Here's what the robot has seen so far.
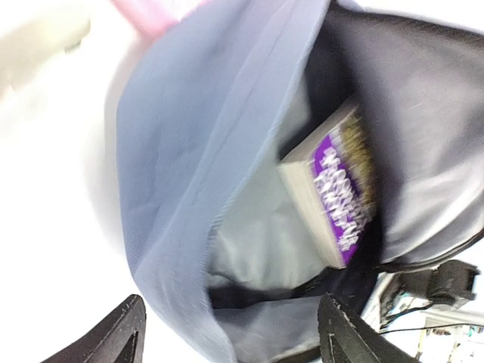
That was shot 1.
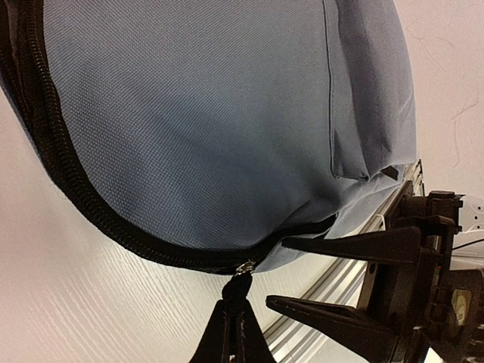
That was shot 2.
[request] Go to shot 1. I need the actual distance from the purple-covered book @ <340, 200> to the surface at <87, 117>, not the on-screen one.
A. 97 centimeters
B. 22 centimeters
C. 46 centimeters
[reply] B.
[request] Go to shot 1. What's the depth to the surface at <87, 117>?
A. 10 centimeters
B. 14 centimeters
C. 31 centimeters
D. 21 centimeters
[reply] B.
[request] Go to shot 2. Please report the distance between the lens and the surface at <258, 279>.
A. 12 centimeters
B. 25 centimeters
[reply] B.
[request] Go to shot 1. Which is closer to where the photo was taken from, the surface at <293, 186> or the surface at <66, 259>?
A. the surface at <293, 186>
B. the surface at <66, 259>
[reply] B.
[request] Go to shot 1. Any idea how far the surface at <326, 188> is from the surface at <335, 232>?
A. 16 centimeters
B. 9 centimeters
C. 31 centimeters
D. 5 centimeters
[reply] D.
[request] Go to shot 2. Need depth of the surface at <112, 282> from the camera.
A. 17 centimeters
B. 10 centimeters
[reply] A.
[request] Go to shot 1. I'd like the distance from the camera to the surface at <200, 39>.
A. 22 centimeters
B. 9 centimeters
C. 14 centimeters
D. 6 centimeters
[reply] C.
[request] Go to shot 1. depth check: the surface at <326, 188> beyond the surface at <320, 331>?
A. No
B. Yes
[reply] B.
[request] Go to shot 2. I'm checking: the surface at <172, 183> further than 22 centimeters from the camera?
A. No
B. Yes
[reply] A.
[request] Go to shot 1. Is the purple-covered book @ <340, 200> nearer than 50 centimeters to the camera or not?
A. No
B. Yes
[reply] B.
